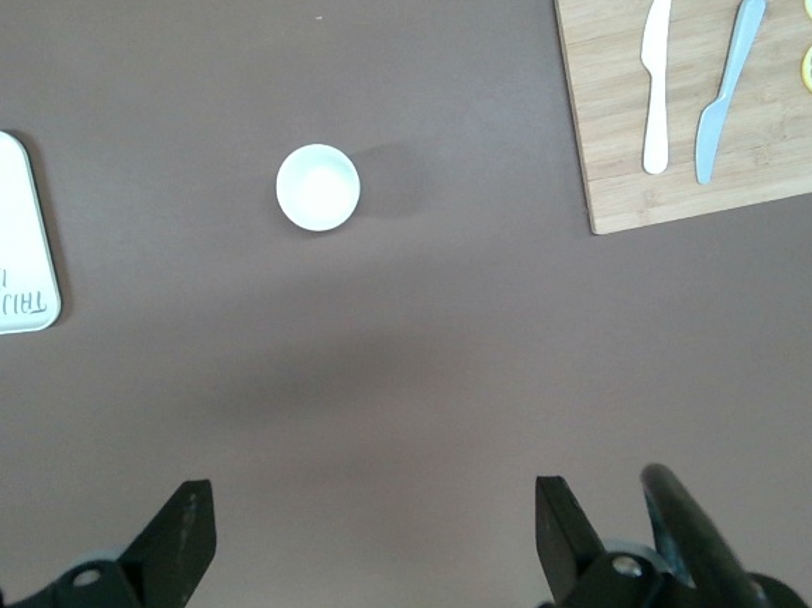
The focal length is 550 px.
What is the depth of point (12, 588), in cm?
67.8
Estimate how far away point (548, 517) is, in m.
0.135
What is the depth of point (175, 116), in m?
0.566
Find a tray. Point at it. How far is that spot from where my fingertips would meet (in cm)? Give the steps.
Where the fingertips would meet: at (374, 486), depth ~ 16.4 cm
Tray: at (6, 236), depth ~ 59.7 cm
Forward = object depth - fingertip depth = 59.7 - 16.4 = 43.3 cm
Right of the fingertips ~ -43.5 cm
Down from the fingertips ~ -11.6 cm
Total distance = sqrt(forward**2 + right**2 + down**2) = sqrt(43.3**2 + (-43.5)**2 + (-11.6)**2) = 62.5 cm
